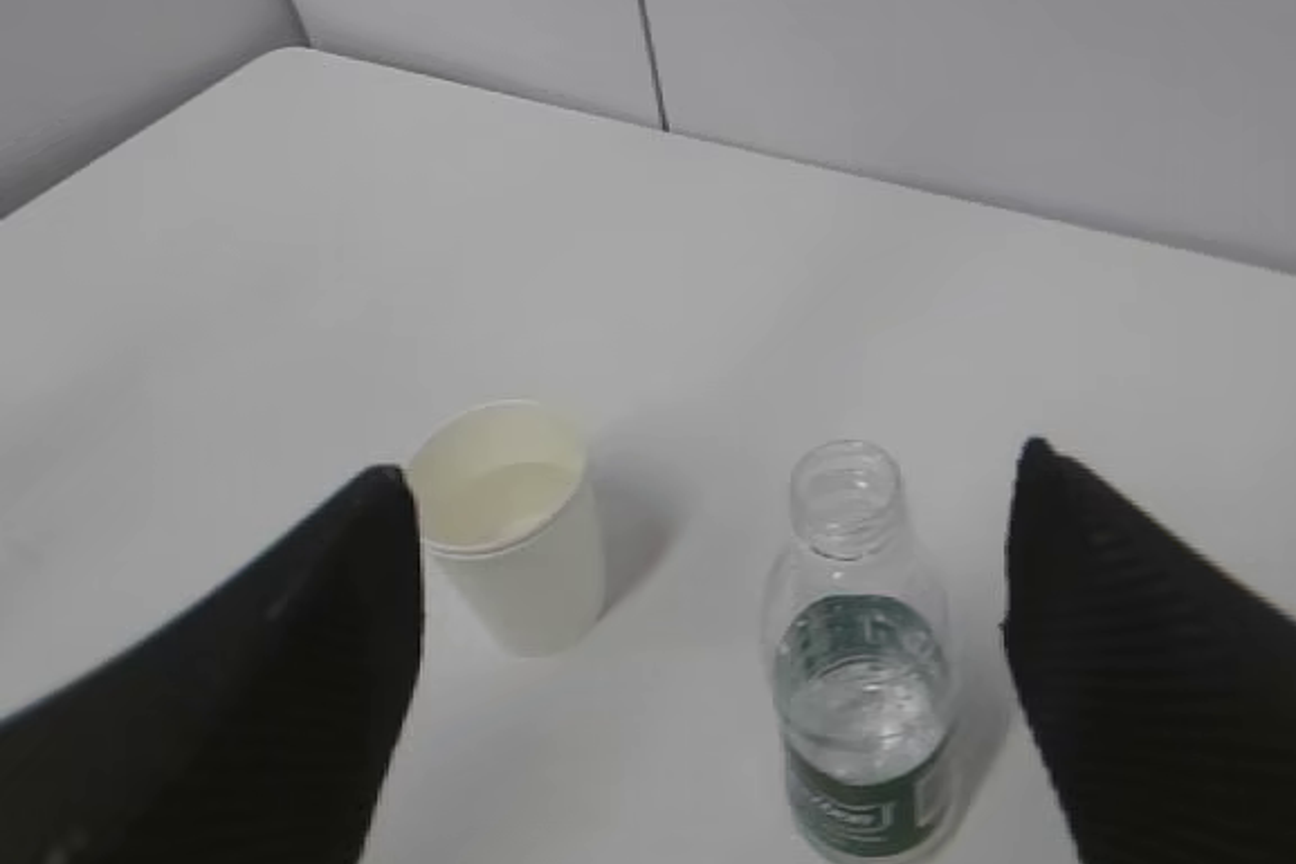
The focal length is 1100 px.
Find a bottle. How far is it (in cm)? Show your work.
Location: (859, 687)
Edge pixels: (771, 667), (949, 641)
Size in the image = √((949 - 771)² + (667 - 641)²) = 180 px
True size ≈ 5.4 cm
Distance from the camera = focal length · true size / size in the image = 1100 · 5.4 / 180 = 33.0 cm
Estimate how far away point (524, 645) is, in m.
0.458
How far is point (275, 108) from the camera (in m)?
0.889
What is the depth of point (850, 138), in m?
0.686
